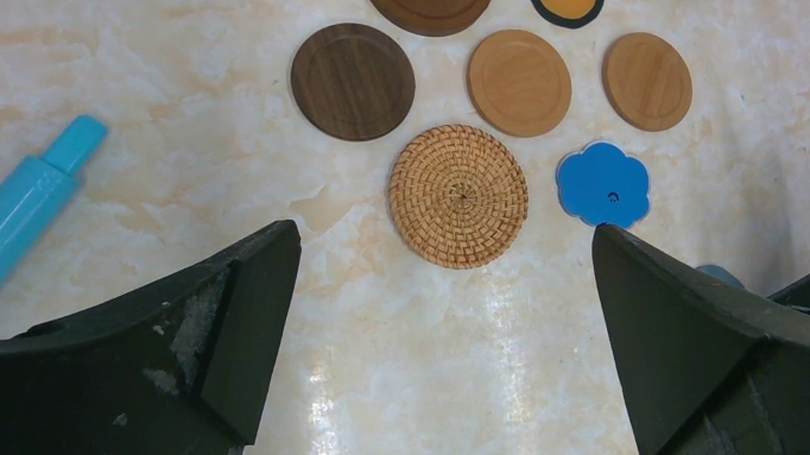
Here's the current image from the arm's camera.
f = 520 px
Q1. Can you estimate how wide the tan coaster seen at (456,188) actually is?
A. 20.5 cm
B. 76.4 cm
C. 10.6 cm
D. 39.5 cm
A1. C.

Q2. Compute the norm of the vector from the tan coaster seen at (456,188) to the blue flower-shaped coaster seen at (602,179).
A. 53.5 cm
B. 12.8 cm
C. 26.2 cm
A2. B.

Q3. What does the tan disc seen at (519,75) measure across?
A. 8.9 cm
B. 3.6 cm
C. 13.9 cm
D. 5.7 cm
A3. A.

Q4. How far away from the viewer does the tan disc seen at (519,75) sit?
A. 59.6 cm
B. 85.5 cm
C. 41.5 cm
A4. C.

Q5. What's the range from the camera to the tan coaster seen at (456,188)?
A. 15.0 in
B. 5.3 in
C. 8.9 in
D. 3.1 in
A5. A.

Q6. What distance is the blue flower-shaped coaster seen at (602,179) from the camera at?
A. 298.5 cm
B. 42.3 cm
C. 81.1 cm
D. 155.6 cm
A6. B.

